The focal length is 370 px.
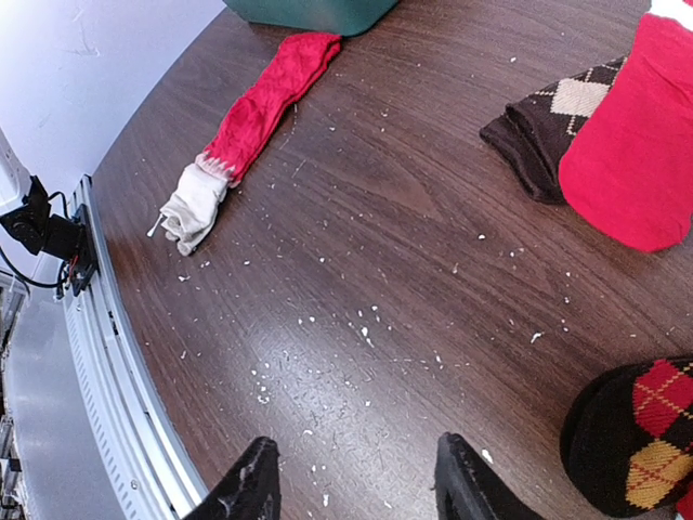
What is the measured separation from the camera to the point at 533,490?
0.486 ft

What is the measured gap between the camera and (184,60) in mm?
545

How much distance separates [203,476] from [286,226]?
8.39 inches

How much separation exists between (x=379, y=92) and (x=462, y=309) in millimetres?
193

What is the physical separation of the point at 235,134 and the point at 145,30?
1.415ft

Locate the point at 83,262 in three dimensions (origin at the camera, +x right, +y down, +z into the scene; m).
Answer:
(-0.393, 0.007, 0.443)

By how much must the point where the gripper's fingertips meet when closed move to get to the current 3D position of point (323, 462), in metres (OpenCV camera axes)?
(-0.019, 0.073, 0.113)

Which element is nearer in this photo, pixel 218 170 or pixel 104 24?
pixel 218 170

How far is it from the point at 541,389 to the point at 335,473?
13.1 centimetres

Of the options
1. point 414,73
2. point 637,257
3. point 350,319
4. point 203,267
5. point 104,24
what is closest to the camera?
point 637,257

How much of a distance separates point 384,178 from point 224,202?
0.531ft

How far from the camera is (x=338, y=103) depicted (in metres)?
0.304

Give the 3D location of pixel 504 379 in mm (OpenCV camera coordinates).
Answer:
(81, 65, 177)

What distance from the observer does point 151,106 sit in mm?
535

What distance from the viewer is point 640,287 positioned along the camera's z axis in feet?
0.509

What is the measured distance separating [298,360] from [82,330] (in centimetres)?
36.6

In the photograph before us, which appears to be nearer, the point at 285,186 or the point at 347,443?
the point at 347,443

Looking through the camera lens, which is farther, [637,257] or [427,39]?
[427,39]

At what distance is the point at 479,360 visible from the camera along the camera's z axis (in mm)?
187

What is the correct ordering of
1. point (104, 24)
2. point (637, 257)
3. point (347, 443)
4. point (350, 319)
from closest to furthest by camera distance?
1. point (637, 257)
2. point (347, 443)
3. point (350, 319)
4. point (104, 24)

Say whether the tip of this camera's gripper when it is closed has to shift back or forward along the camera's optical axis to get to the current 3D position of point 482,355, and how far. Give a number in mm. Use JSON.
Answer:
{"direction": "forward", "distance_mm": 94}

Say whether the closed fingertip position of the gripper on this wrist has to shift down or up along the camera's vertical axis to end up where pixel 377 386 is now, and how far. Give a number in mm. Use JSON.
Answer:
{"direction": "down", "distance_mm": 21}

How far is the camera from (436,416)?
0.186m

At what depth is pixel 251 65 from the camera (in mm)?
407

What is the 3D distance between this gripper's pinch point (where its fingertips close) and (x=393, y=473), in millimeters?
118

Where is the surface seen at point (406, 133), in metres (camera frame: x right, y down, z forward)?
(0.041, -0.091, 0.259)

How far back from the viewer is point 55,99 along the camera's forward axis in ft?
1.591
